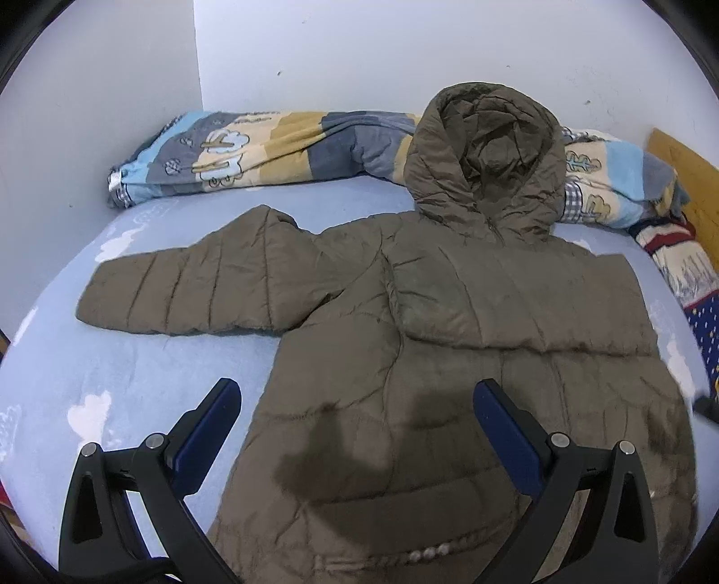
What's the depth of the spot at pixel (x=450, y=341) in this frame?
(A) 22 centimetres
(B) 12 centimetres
(A) 22 centimetres
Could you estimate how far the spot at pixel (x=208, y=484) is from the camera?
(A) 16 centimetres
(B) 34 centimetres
(A) 16 centimetres
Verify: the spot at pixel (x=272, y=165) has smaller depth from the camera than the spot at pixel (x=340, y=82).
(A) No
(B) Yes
(B) Yes
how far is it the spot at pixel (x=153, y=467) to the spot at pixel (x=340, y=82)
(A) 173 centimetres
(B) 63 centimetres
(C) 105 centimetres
(C) 105 centimetres
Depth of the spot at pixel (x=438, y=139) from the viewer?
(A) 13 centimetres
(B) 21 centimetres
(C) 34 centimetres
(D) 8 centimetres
(C) 34 centimetres
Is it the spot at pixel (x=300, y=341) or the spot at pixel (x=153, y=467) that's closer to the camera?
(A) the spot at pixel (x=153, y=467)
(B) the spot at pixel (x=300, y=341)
(A) the spot at pixel (x=153, y=467)
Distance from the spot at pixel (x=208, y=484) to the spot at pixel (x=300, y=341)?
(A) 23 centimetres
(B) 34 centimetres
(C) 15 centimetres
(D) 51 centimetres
(C) 15 centimetres
